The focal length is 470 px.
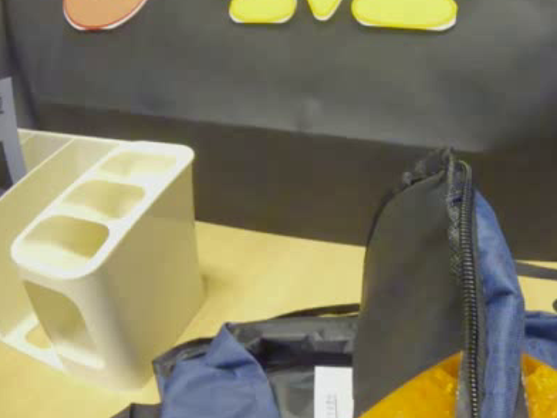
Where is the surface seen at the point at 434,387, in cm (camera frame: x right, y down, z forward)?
(3.8, 5.5, 11.3)

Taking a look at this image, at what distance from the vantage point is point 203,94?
740mm

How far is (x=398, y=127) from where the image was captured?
61.4 cm

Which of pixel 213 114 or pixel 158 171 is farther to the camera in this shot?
pixel 213 114

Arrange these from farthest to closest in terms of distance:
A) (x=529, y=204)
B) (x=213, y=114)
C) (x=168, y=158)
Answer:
(x=213, y=114) → (x=529, y=204) → (x=168, y=158)

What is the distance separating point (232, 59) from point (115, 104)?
0.264 m

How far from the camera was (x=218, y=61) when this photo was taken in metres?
0.719

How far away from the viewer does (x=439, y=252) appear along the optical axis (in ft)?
0.524

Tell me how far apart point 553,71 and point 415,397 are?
1.847 ft

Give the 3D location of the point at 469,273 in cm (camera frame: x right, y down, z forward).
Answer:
(6.1, 2.4, 14.0)

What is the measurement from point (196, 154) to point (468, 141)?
438mm

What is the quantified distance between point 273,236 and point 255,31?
1.193 feet

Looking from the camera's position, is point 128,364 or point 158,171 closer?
point 128,364

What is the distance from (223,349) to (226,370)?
0.073ft

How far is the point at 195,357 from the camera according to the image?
1.376 feet

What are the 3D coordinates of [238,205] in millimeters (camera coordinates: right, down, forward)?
(-69, -7, 777)

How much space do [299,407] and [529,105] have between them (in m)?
0.494

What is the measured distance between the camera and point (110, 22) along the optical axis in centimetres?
80.4

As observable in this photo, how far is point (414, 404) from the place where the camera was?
0.106m

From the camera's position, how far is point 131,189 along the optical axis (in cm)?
47.4

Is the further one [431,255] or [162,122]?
[162,122]

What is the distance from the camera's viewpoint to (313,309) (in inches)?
19.68

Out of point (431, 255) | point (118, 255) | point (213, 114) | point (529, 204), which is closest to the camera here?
point (431, 255)
